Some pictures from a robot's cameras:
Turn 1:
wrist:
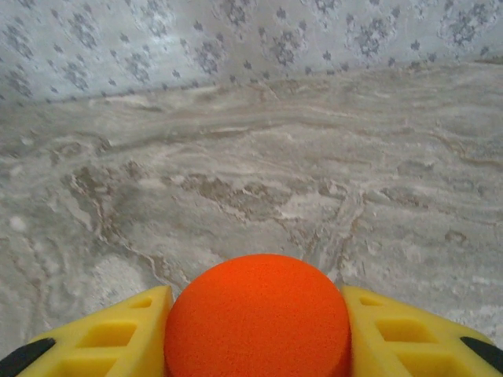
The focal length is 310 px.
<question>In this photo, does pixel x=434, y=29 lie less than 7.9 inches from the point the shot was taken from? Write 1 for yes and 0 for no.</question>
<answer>0</answer>
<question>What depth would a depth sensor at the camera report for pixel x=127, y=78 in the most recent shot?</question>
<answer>19.7 inches</answer>
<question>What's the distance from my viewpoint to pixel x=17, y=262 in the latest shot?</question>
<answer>11.9 inches</answer>
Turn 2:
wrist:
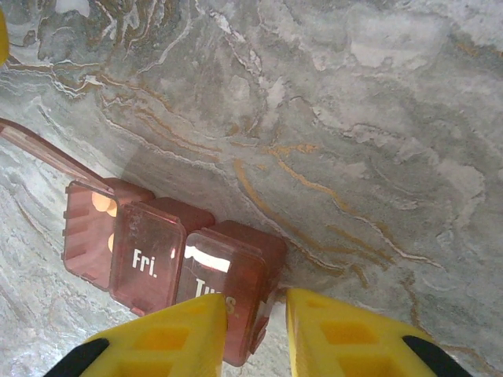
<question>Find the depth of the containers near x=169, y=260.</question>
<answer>4.0 inches</answer>
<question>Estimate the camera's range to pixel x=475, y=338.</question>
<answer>3.4 inches</answer>
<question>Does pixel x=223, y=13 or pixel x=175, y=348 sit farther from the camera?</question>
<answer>Pixel x=223, y=13</answer>
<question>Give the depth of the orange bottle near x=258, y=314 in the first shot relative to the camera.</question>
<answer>3.2 inches</answer>
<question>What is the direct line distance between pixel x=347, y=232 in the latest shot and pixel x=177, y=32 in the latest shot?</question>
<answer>3.7 inches</answer>
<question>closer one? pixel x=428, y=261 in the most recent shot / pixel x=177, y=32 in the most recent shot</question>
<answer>Pixel x=428, y=261 in the most recent shot</answer>
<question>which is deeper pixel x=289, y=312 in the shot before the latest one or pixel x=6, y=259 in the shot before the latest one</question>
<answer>Pixel x=6, y=259 in the shot before the latest one</answer>
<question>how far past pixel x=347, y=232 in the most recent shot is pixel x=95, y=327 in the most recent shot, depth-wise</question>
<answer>2.1 inches</answer>
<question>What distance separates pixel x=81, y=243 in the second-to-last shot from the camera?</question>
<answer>12.0 inches</answer>
